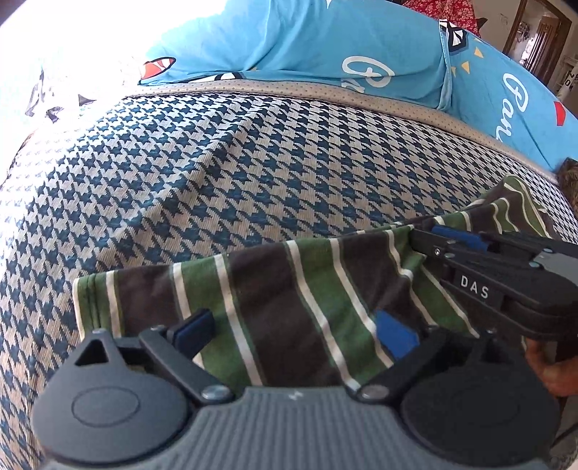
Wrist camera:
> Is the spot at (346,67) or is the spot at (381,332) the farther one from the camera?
the spot at (346,67)
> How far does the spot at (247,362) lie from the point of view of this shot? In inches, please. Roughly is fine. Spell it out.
six inches
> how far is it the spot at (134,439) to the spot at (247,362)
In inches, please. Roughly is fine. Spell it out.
four inches
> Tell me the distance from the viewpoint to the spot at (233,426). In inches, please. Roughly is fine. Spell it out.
two inches
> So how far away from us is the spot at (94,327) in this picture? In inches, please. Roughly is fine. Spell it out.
five inches
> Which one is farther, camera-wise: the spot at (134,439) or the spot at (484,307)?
the spot at (484,307)
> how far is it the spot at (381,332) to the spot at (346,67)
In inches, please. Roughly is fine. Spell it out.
fourteen inches
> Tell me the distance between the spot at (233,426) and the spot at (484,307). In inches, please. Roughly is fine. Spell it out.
five inches
